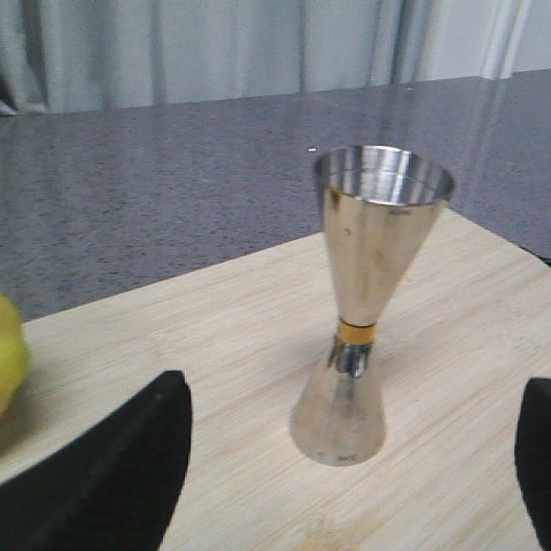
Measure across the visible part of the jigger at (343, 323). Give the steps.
Real size ~ 12.3 cm
Edges: (307, 455), (392, 147)
Size in the image = sqrt((392 - 307)**2 + (455 - 147)**2) = 320 px
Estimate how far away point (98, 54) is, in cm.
55.9
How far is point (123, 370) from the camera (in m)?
0.250
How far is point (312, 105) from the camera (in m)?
0.683
